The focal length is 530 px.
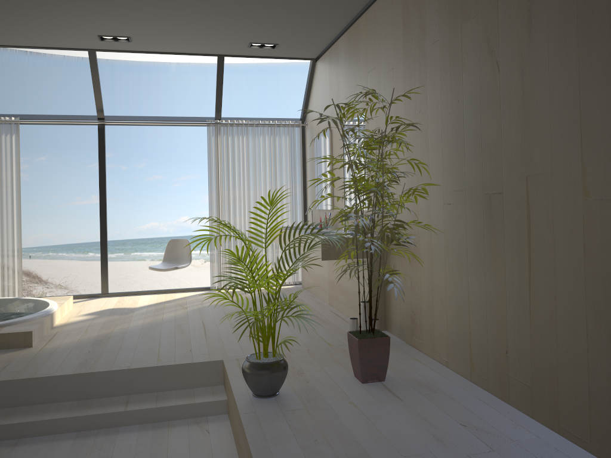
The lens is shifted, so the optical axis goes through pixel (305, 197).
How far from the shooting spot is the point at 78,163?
15.6 m

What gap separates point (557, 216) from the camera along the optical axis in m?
2.35

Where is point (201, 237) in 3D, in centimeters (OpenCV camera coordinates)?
(-325, 125, 1658)

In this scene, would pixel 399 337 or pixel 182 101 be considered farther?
pixel 182 101

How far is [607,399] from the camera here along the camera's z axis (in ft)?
6.88

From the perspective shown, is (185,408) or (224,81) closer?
(185,408)

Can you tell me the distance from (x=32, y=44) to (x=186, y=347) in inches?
142

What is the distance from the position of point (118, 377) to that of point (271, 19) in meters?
3.28

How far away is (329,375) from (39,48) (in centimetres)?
455

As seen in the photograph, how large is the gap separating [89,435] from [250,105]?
14.4 metres

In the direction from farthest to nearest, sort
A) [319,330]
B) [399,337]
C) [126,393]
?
[319,330] > [399,337] > [126,393]

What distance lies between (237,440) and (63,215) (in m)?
14.2

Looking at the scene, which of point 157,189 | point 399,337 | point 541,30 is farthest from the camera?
point 157,189

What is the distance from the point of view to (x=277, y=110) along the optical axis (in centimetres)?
1680

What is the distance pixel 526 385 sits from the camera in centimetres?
258

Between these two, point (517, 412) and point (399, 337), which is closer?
point (517, 412)

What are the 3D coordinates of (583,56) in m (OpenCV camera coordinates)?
(1.15, -0.58, 2.18)

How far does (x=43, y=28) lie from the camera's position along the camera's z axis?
195 inches

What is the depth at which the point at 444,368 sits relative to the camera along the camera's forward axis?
3.31 metres

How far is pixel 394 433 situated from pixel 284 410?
23.3 inches

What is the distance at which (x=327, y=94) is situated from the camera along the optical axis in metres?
5.80

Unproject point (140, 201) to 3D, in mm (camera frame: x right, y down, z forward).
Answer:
(-5054, 139, 16181)

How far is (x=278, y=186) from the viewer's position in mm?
6689
